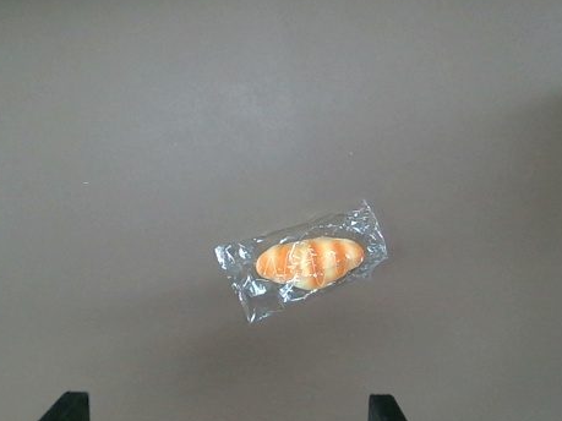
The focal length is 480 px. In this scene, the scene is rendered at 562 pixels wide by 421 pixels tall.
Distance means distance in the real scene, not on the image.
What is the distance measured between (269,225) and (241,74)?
0.633ft

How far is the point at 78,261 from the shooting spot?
0.588 meters

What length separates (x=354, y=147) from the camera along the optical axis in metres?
0.609

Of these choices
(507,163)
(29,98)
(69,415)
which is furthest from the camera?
(507,163)

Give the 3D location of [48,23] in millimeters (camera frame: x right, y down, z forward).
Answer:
(-286, -230, 576)

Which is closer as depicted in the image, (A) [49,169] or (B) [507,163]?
(A) [49,169]

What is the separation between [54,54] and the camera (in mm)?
578

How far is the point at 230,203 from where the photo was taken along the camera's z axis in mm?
600

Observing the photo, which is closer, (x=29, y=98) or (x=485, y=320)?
(x=29, y=98)

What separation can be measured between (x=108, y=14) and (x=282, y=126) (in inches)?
10.03

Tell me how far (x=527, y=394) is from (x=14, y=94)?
2.517 ft

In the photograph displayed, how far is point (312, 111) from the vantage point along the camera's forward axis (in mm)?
604

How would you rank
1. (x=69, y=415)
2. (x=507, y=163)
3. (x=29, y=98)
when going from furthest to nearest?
(x=507, y=163) → (x=29, y=98) → (x=69, y=415)

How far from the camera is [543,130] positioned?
2.056 ft

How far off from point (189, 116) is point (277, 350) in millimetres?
318

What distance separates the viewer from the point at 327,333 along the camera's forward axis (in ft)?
2.009

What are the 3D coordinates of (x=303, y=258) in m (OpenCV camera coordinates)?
(0.027, 0.060, 0.589)

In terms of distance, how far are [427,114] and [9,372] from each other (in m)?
0.630

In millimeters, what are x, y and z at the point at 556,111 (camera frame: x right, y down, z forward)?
(353, -126, 627)

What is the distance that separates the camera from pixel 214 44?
0.592 m

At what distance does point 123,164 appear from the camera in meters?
0.589

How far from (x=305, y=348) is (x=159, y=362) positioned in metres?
0.189

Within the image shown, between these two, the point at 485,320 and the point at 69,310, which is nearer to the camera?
the point at 69,310
